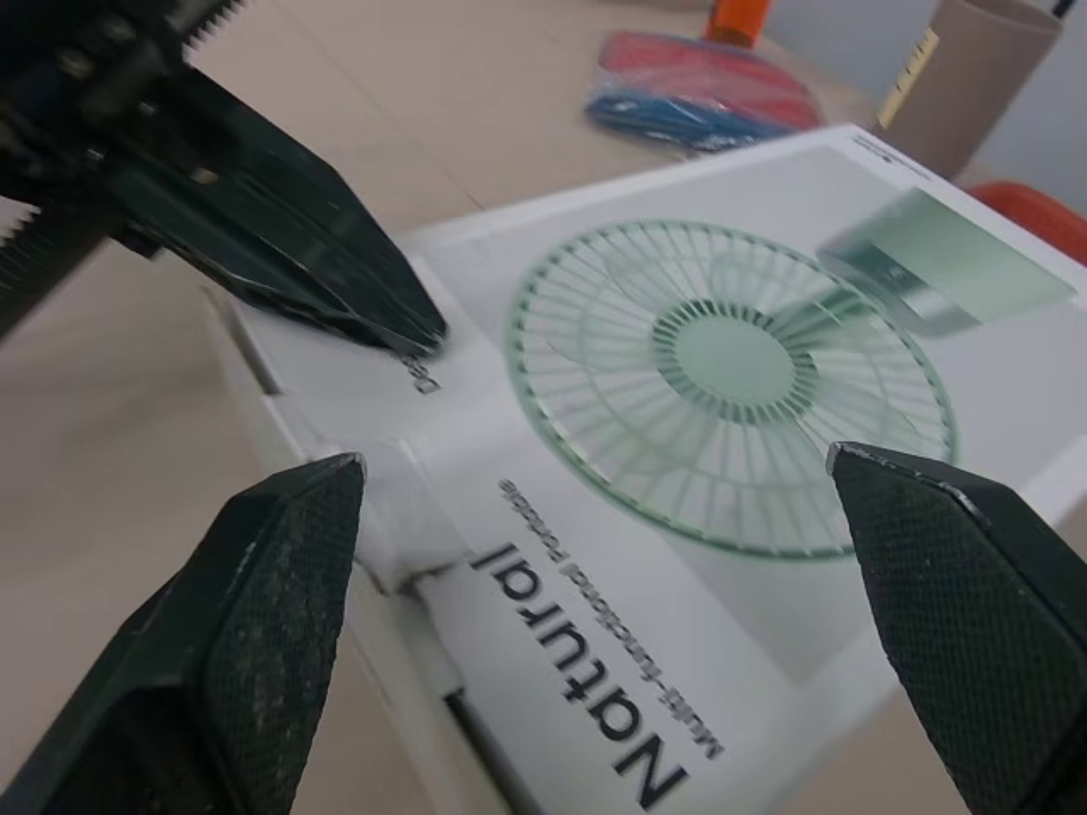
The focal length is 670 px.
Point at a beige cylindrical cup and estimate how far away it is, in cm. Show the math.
Position in the image: (979, 50)
Edges: (917, 44), (1008, 104)
Apparent size = √((1008 - 917)² + (104 - 44)²) = 109 px
True size ≈ 6.6 cm
Distance from the camera = focal length · true size / apparent size = 670 · 6.6 / 109 = 40.6 cm
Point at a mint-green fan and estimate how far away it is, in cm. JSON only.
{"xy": [692, 360], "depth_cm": 16.7}
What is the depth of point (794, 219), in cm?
21.6
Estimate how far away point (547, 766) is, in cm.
10.3
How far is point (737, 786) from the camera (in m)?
0.106
